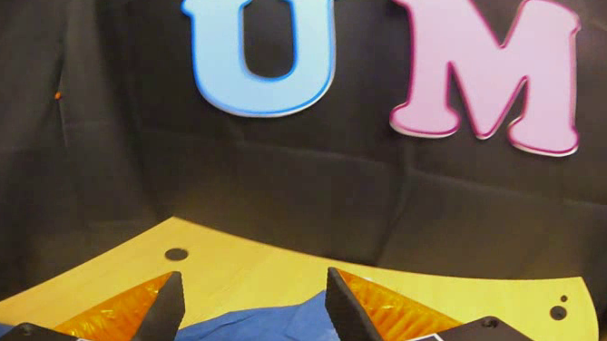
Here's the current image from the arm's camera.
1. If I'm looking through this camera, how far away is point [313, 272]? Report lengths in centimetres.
~57.6 centimetres
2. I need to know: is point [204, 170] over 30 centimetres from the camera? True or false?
True
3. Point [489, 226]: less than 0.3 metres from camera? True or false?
False
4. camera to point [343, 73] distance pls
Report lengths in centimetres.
~47.3 centimetres
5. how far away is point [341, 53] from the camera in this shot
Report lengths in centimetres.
~46.0 centimetres
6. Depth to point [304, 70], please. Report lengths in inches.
~19.3 inches
